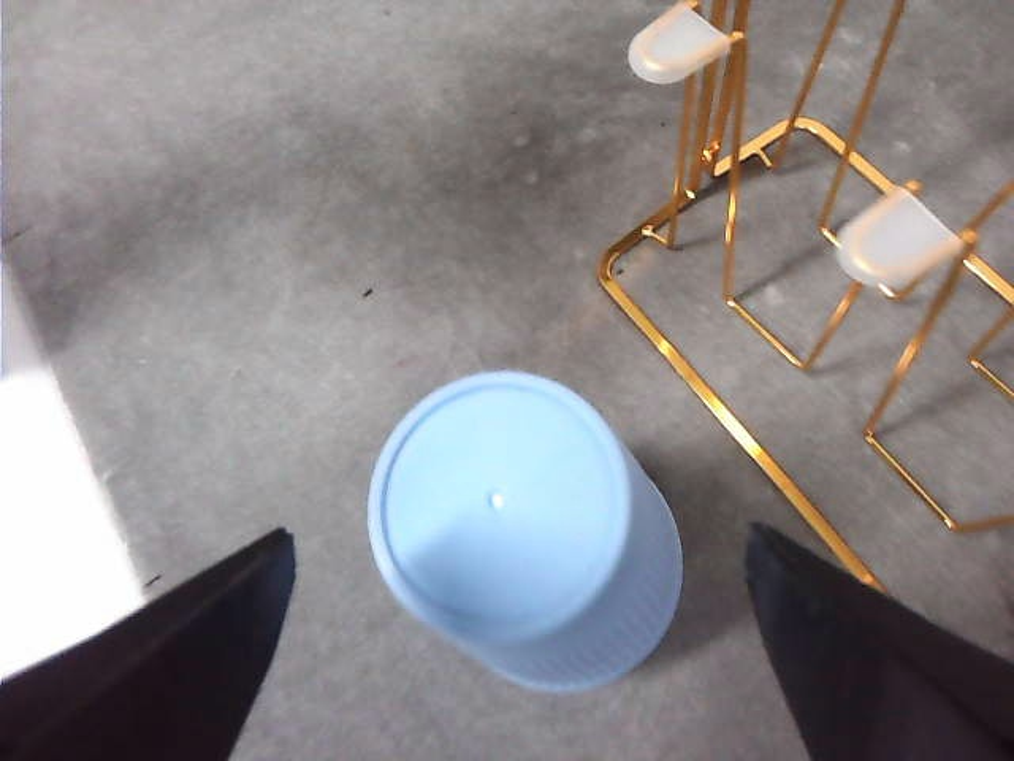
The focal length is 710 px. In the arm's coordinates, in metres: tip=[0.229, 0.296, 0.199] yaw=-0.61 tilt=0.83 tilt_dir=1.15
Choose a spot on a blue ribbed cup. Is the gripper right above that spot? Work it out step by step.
Blue ribbed cup: at (526, 539)
Spot straight below the gripper: (557, 585)
Offset right in the picture: about -0.006 m
Offset up in the picture: about 0.009 m
Picture right, in the arm's axes = (cos(yaw), sin(yaw)) = (cos(-0.61), sin(-0.61)) = (0.820, -0.573)
Picture up, in the arm's axes = (-sin(yaw), cos(yaw)) = (0.573, 0.820)
Move = offset right * picture right + offset up * picture up = -0.006 * (0.820, -0.573) + 0.009 * (0.573, 0.820) = (0.000, 0.011) m
New position = tip + move = (0.229, 0.296) + (0.000, 0.011) = (0.229, 0.307) m
Distance to move = sqrt(0.000^2 + 0.011^2) = 0.011 m
Lined up (within 0.02 m)? 0.011 < 0.02, so yes
